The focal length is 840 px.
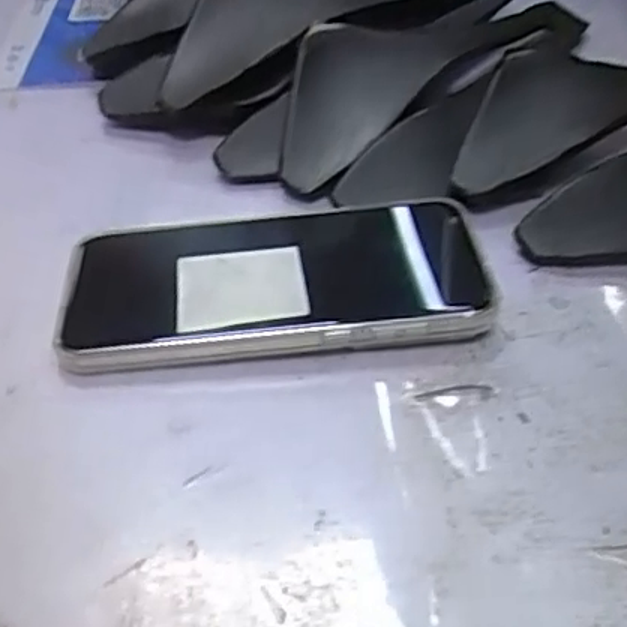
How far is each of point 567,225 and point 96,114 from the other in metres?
0.24

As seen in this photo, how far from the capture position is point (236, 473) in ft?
0.90

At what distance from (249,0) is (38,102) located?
0.439 ft

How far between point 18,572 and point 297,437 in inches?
3.79

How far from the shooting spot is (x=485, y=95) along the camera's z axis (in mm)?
397

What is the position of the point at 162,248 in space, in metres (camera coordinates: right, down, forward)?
(-0.065, -0.028, 0.358)

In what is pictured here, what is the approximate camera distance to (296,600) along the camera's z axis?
24.2 centimetres

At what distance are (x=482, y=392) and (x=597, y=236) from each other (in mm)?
96

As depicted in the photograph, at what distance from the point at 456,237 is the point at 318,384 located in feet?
0.32

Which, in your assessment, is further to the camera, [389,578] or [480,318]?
[480,318]

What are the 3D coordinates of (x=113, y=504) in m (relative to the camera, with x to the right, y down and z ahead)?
(-0.064, 0.061, 0.269)

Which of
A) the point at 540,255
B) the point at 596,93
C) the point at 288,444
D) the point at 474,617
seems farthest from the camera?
the point at 596,93

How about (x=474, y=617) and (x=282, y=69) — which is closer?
(x=474, y=617)

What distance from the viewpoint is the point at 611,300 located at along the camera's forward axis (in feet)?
1.07

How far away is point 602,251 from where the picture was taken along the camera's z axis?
34.3 cm

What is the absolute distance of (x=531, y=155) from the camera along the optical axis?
0.37m

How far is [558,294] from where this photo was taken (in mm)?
331

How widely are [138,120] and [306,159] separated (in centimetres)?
9.9

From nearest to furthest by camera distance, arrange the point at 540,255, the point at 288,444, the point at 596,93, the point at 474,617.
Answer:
the point at 474,617 < the point at 288,444 < the point at 540,255 < the point at 596,93

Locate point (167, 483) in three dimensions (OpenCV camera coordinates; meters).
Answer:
(-0.048, 0.055, 0.274)

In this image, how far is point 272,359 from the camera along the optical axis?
0.31 meters

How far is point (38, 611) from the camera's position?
0.793 feet

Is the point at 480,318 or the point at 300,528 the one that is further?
the point at 480,318
